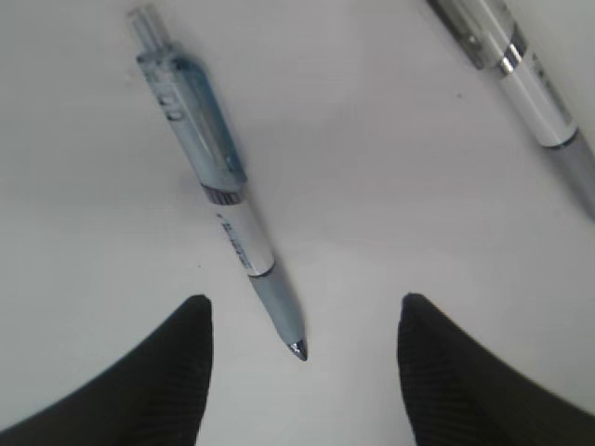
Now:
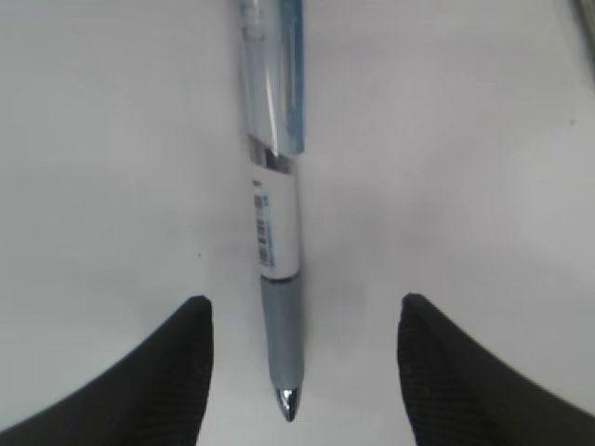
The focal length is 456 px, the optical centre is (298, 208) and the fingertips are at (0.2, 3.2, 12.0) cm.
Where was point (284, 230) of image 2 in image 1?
[252, 242]
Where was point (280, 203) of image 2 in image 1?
[241, 224]
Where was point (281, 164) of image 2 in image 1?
[232, 197]
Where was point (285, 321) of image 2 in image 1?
[276, 300]
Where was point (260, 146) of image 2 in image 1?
[211, 190]
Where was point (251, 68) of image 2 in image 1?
[184, 139]
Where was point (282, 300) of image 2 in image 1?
[269, 287]
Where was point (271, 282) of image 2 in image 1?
[256, 278]
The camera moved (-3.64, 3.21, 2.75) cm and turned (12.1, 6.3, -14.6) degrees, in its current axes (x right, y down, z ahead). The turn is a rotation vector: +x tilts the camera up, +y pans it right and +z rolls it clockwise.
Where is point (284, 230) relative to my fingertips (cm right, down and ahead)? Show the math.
In image 1: (252, 242)
Lens distortion: small
Corrected for the turn = (252, 242) rotated by (-12.1, -6.3, 14.6) degrees = (178, 322)
Disparity in x = 178 − 284 = -106 px
Pixels from centre = 178 − 298 = -120 px
Depth = (focal length × move right − pixels from centre × move ahead) / disparity = (456 × (-3.64) − (-120) × 2.75) / (-106) = (-1659.84 − (-330)) / (-106) = -1329.84 / (-106) = 12.5 cm
Right of the camera = (x − centre x) × depth / focal length = (284 − 298) × 12.5 / 456 = -0.4 cm
Down from the camera = (y − centre y) × depth / focal length = (230 − 208) × 12.5 / 456 = 0.6 cm
From the fingertips = (right, down, depth) − fingertips = (-0.4, 0.6, 12.5) − (0.2, 3.2, 12.0) = (-0.6, -2.6, 0.5) cm
Would closing now pinch that exact spot? no
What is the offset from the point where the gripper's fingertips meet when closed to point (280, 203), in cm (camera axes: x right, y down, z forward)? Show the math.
In image 1: (241, 224)
Lens distortion: small
Corrected for the turn = (241, 224) rotated by (-12.1, -6.3, 14.6) degrees = (172, 301)
Disparity in x = 172 − 280 = -108 px
Pixels from centre = 172 − 298 = -126 px
Depth = (focal length × move right − pixels from centre × move ahead) / disparity = (456 × (-3.64) − (-126) × 2.75) / (-108) = (-1659.84 − (-346.5)) / (-108) = -1313.34 / (-108) = 12.2 cm
Right of the camera = (x − centre x) × depth / focal length = (280 − 298) × 12.2 / 456 = -0.5 cm
Down from the camera = (y − centre y) × depth / focal length = (203 − 208) × 12.2 / 456 = -0.1 cm
From the fingertips = (right, down, depth) − fingertips = (-0.5, -0.1, 12.2) − (0.2, 3.2, 12.0) = (-0.7, -3.3, 0.2) cm
Would closing now pinch that exact spot? no
